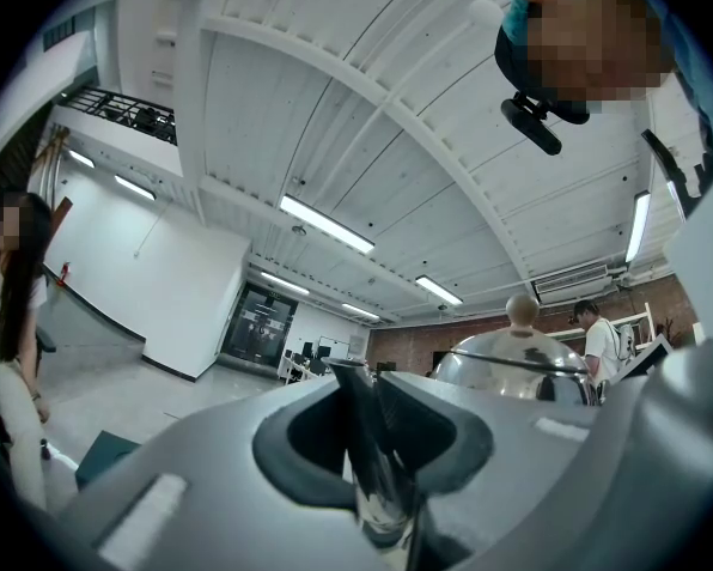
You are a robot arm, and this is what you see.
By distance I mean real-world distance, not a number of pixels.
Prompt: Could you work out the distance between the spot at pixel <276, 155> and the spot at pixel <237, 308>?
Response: 382.6 cm

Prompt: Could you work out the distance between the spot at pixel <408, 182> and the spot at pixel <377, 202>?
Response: 45.6 cm

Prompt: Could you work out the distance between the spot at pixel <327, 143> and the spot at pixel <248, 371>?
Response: 488.2 cm

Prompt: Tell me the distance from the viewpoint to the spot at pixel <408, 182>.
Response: 166.3 cm

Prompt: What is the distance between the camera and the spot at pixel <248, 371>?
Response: 389.8 cm

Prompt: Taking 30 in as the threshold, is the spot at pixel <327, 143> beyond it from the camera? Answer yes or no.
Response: yes

